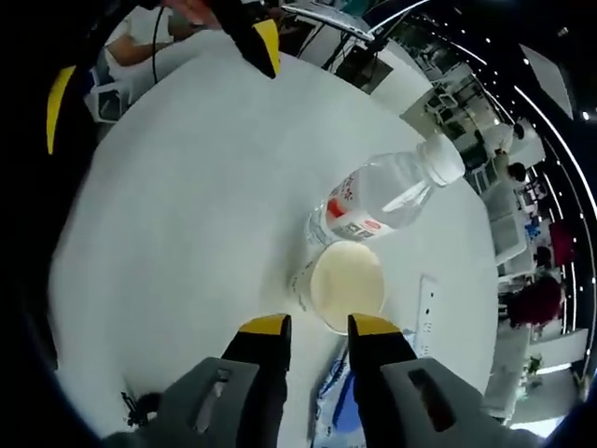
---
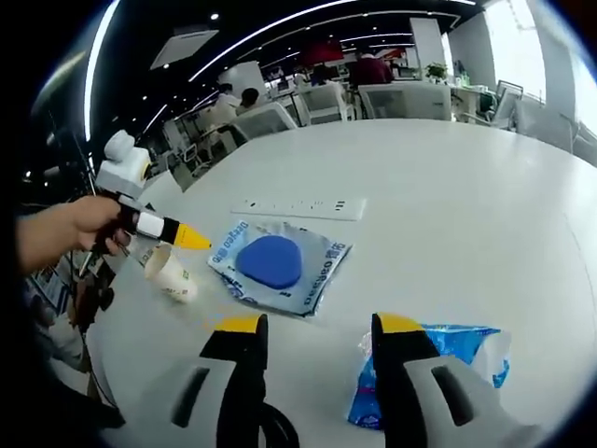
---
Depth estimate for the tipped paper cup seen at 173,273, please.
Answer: 23.6 cm.
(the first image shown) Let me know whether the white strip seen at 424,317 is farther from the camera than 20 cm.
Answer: Yes.
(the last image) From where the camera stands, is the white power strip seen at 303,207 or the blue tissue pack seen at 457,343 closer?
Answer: The blue tissue pack.
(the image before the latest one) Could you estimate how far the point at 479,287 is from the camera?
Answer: 43.5 cm.
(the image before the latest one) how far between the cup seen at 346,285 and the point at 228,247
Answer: 12.7 cm.
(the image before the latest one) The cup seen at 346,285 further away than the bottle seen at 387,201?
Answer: Yes.
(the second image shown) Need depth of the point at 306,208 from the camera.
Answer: 36.0 cm.
